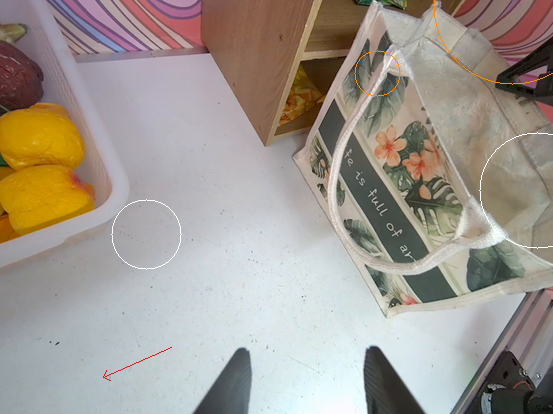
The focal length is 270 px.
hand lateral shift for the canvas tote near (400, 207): right by 109 mm
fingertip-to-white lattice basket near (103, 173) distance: 286 mm
